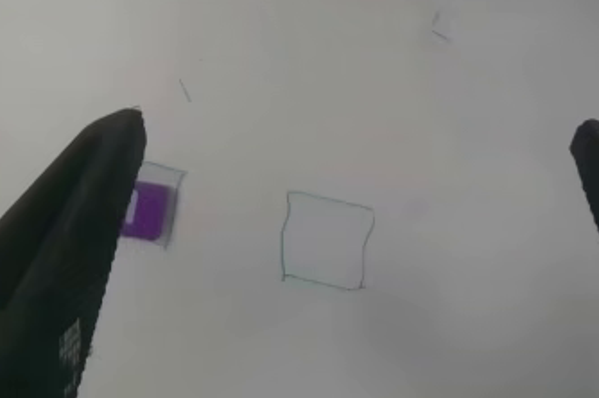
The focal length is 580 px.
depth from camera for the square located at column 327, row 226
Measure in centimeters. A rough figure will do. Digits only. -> 33
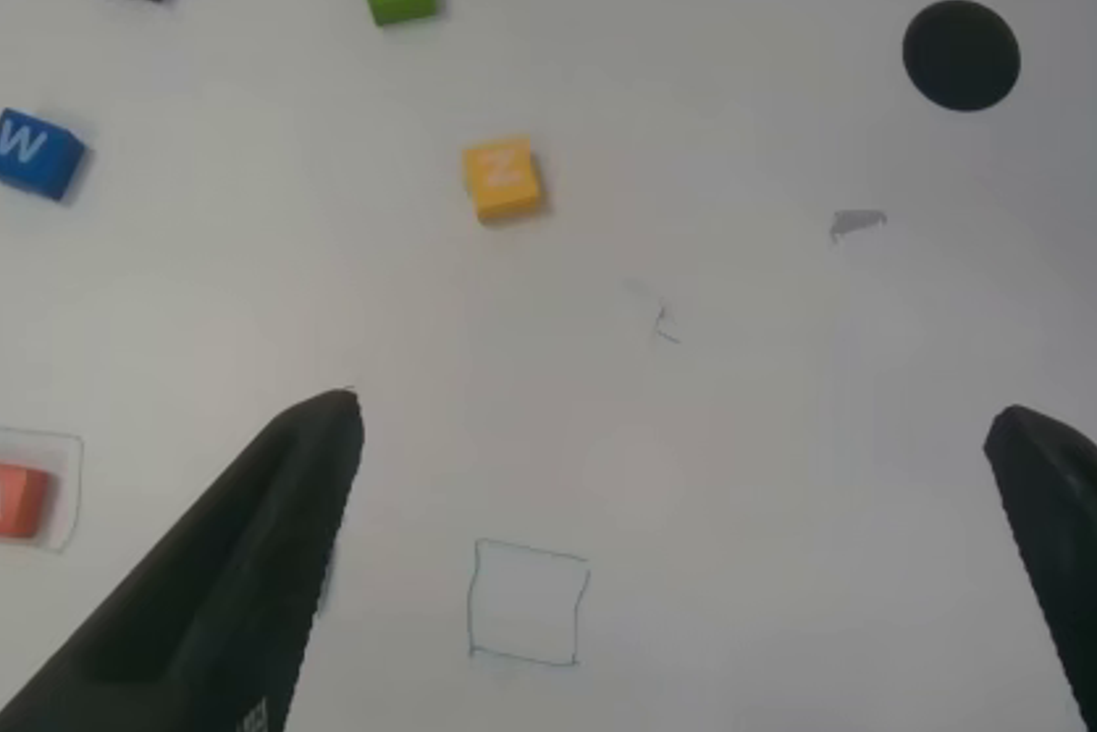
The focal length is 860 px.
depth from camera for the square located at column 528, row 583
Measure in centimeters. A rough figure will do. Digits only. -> 37
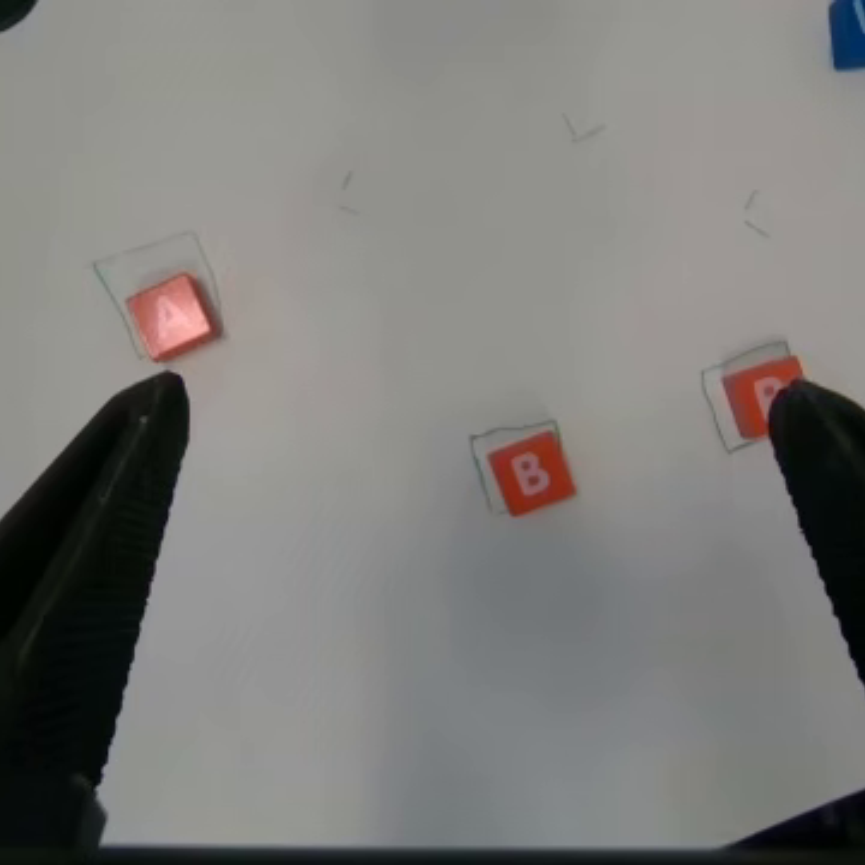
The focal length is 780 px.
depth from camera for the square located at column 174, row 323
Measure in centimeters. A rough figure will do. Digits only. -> 34
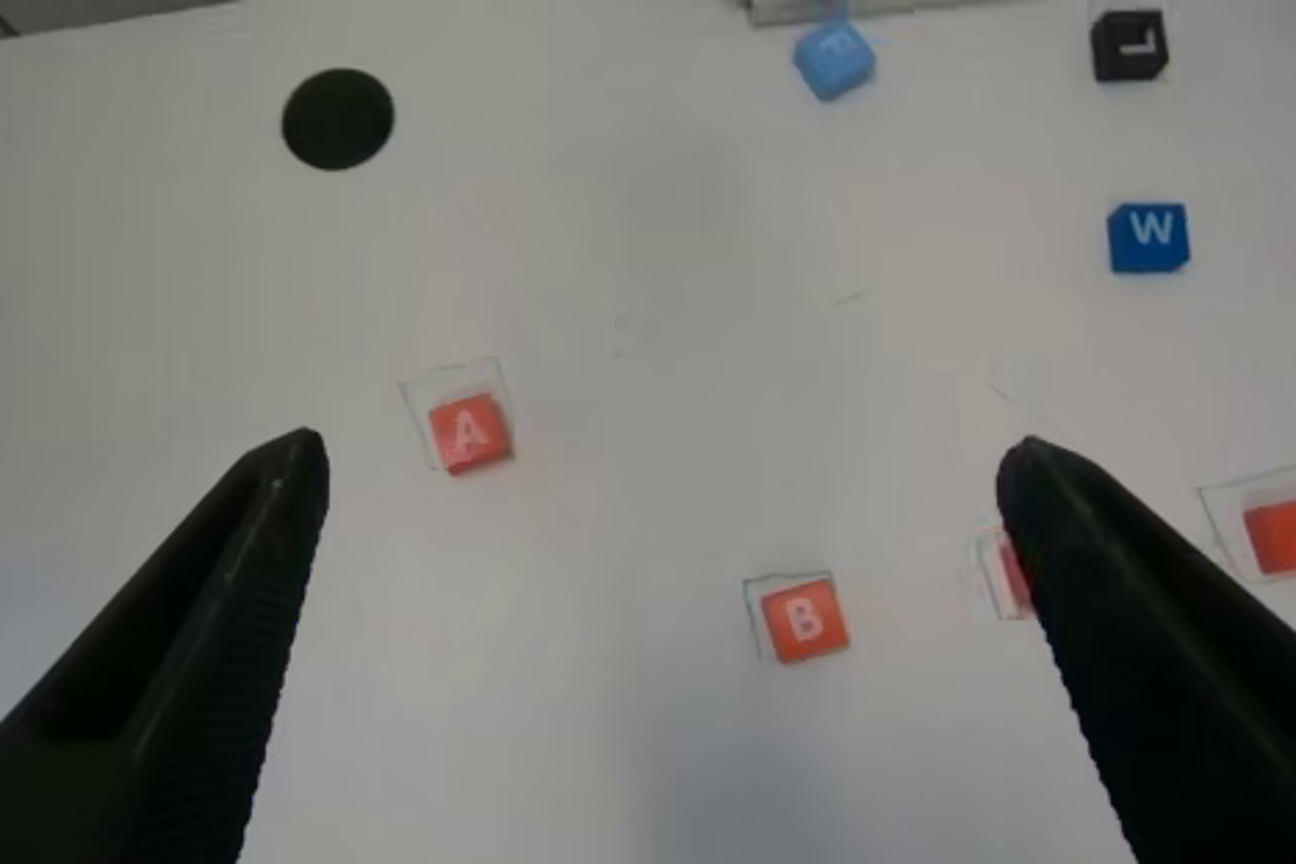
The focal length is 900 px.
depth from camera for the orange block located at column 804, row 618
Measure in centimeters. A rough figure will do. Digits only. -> 39
